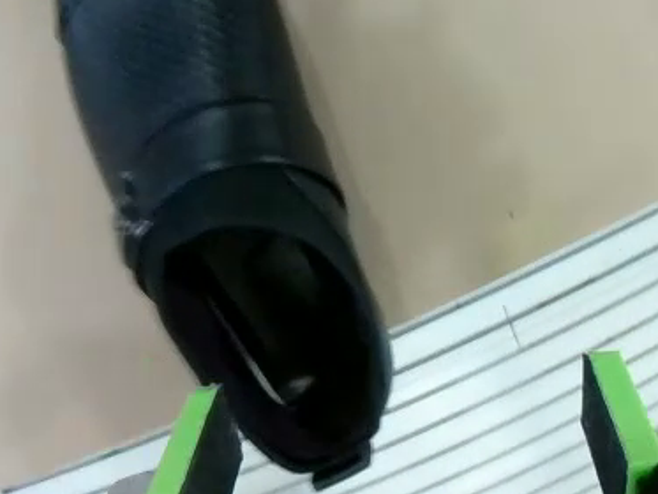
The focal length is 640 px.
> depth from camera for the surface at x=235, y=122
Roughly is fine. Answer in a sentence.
In this image, the depth of the surface at x=235, y=122 is roughly 19 cm.
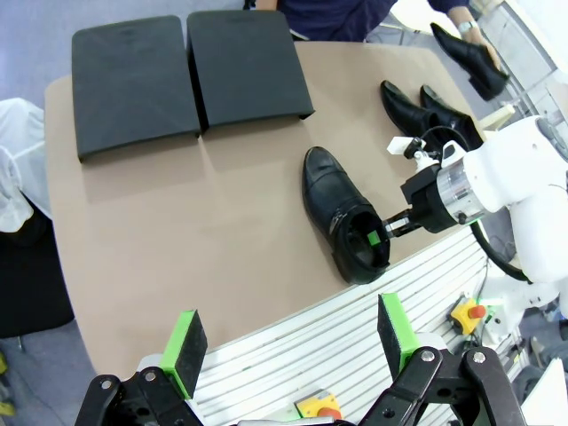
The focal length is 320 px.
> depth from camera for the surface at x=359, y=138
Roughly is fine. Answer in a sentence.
In this image, the depth of the surface at x=359, y=138 is roughly 71 cm.
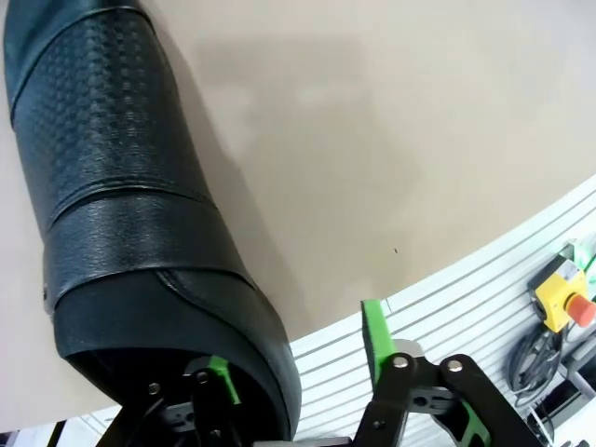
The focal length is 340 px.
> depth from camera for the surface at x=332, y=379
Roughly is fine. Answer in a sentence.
In this image, the depth of the surface at x=332, y=379 is roughly 42 cm.
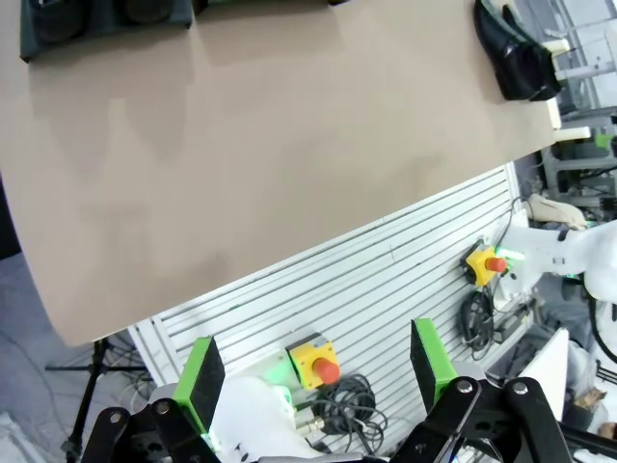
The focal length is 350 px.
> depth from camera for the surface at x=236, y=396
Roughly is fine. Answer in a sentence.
In this image, the depth of the surface at x=236, y=396 is roughly 54 cm.
